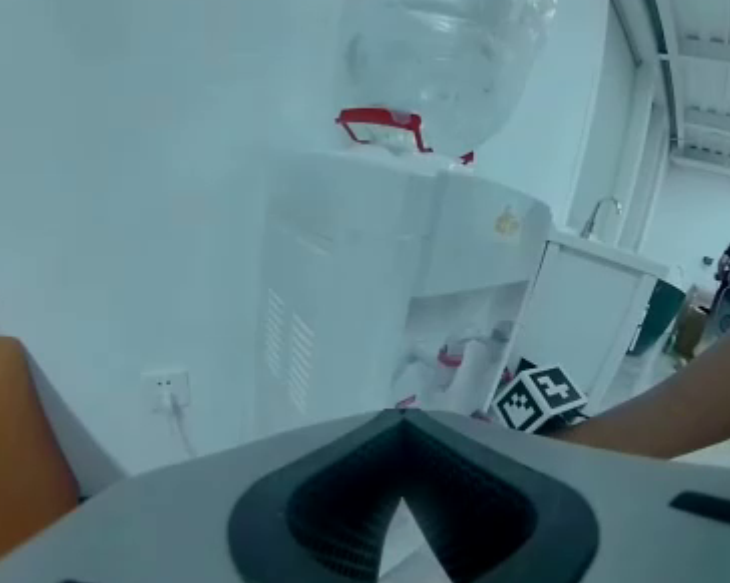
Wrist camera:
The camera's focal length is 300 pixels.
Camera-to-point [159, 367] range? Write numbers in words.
five hundred twenty-six millimetres
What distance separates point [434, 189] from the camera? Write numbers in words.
two hundred fourteen millimetres
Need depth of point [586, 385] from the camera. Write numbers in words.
one thousand one hundred fifty-six millimetres
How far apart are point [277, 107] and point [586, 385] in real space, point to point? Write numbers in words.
one thousand five hundred fifty-three millimetres
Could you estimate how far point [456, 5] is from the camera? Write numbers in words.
two hundred nineteen millimetres
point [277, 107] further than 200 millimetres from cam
yes
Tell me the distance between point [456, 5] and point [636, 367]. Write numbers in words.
two thousand nine hundred thirty-one millimetres
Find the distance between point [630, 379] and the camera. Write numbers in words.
one thousand seven hundred eighty-four millimetres
